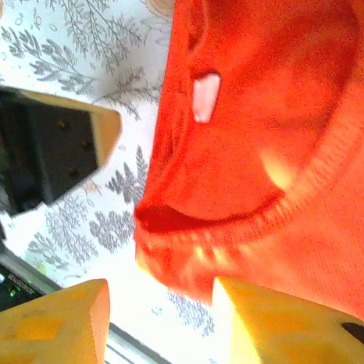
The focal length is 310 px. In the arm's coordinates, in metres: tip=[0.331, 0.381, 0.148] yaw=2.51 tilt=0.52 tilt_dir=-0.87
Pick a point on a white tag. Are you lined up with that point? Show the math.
White tag: pixel (206, 97)
Where the gripper would land: (245, 185)
Error right in the picture ~ -0.025 m
Error up in the picture ~ 0.051 m
Picture right, in the arm's axes = (cos(yaw), sin(yaw)) = (cos(2.51), sin(2.51)) = (-0.807, 0.590)
Picture up, in the arm's axes = (-sin(yaw), cos(yaw)) = (-0.590, -0.807)
Move = error right * picture right + error up * picture up = -0.025 * (-0.807, 0.590) + 0.051 * (-0.590, -0.807) = (-0.010, -0.056) m
Target = tip + move = (0.331, 0.381) + (-0.010, -0.056) = (0.321, 0.325) m
Length of the move = sqrt((-0.010)**2 + (-0.056)**2) = 0.057 m
Lined up (within 0.02 m)? 0.057 >= 0.02, so no
